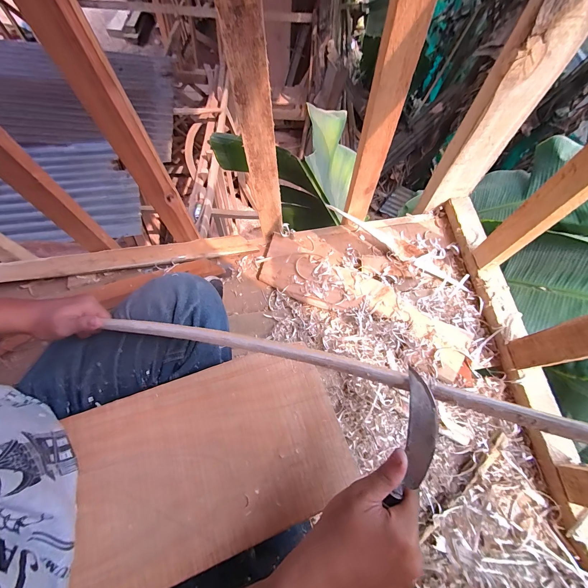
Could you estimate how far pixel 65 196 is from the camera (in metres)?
0.535

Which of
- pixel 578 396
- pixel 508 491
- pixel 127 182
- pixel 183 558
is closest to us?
pixel 183 558

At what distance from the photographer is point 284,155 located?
0.765 metres

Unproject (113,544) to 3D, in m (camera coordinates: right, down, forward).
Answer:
(-0.191, 0.265, 0.300)

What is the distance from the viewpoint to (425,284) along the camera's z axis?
0.627 meters

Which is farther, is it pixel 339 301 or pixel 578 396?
pixel 578 396

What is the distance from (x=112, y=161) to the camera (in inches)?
73.36

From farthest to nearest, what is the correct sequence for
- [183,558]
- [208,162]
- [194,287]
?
[208,162], [194,287], [183,558]

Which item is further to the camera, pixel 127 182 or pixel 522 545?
pixel 127 182

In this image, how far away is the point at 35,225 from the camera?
1.639 metres

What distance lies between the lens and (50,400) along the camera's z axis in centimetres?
37.9

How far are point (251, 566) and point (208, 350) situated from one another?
238 millimetres

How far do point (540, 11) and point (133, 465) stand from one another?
2.490 ft

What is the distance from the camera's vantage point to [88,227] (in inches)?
23.52

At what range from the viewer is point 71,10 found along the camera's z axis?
31.3 centimetres

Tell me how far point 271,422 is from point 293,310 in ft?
0.948

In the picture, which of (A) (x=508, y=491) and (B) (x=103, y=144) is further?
(B) (x=103, y=144)

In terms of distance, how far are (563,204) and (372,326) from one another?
1.136 ft

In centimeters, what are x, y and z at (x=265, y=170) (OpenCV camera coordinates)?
(-5.1, -22.3, 51.2)

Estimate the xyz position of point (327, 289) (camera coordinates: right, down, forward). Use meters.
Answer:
(0.072, -0.009, 0.613)

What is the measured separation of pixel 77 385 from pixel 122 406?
0.275ft

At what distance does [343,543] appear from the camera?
22.7 cm

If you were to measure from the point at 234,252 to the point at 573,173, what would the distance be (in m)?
0.585
